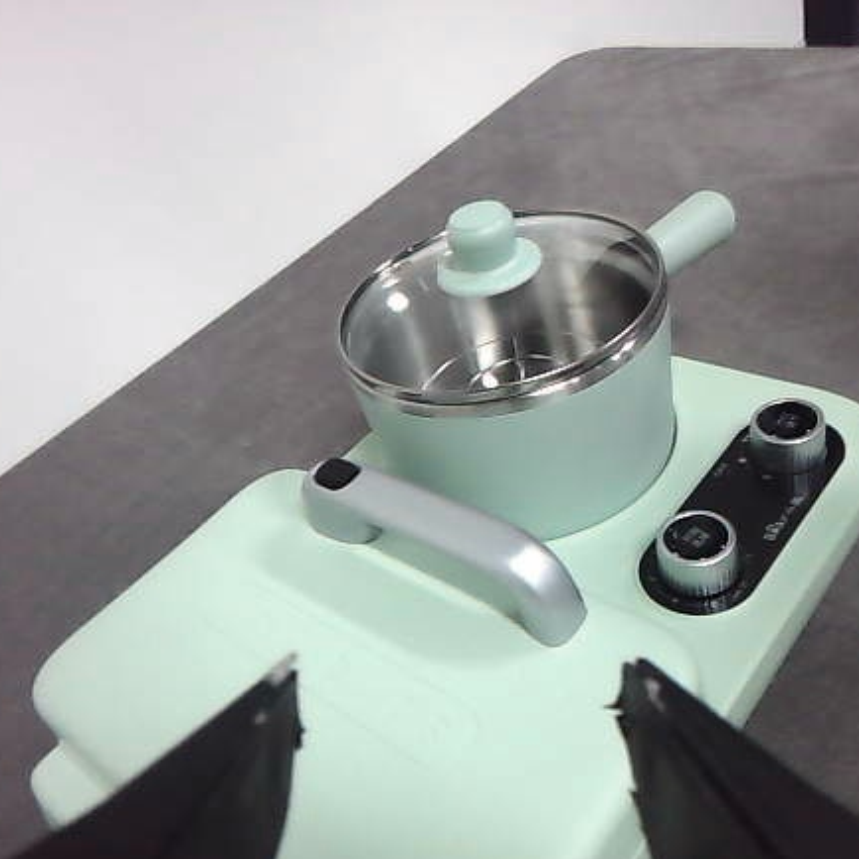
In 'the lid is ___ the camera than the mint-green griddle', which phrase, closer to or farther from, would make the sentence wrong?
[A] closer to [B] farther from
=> [A]
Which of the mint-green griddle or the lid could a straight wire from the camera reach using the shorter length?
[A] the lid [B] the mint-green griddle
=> [B]
